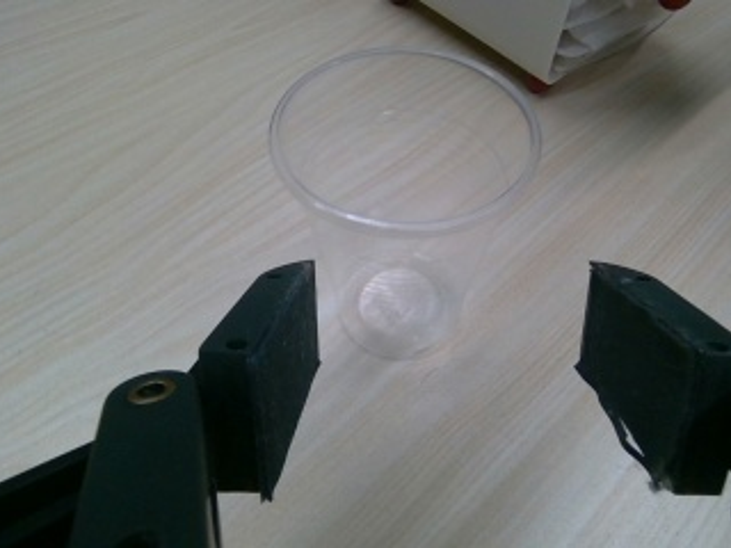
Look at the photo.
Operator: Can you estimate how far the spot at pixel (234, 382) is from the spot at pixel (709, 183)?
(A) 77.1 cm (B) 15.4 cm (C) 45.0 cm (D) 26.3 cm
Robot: D
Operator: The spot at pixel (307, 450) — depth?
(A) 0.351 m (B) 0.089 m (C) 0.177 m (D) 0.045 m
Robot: C
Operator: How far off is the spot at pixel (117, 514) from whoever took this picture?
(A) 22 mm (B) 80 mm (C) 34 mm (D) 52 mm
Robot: D
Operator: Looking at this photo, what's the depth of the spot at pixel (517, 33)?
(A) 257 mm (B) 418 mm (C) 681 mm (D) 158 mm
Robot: A
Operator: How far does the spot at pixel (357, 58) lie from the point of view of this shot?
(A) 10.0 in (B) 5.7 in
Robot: B
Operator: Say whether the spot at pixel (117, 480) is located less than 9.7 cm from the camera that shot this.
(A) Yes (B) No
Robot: A
